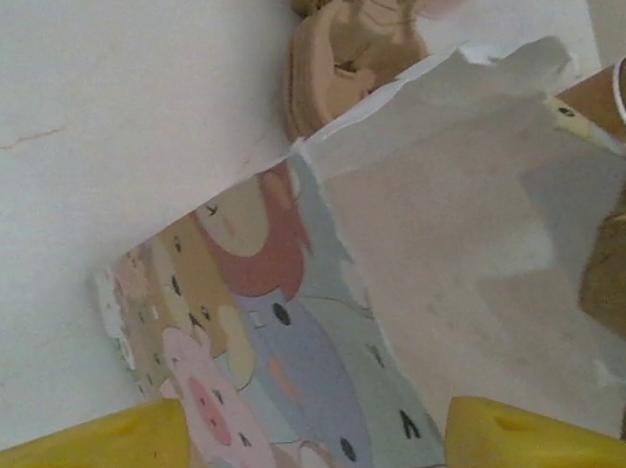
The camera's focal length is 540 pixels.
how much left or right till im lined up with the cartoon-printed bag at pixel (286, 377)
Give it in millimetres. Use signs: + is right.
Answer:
-8
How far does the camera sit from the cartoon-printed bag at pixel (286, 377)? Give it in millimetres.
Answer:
156
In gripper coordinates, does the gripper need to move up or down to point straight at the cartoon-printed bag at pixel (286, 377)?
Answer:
down
